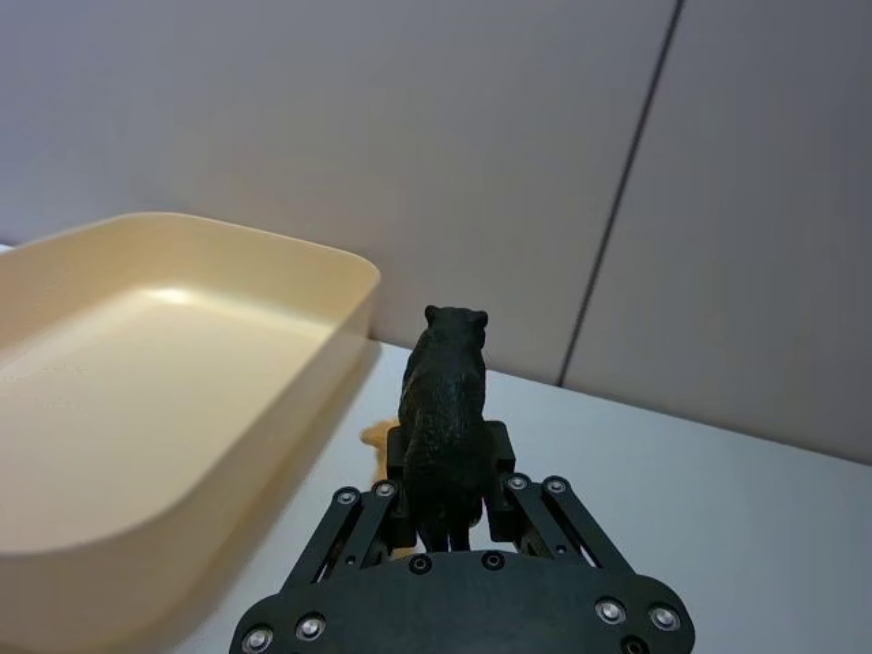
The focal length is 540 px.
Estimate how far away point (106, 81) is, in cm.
46.2
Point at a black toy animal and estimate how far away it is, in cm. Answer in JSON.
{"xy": [450, 443], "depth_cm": 14.8}
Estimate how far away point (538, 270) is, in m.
0.452
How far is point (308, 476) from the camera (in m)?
0.349
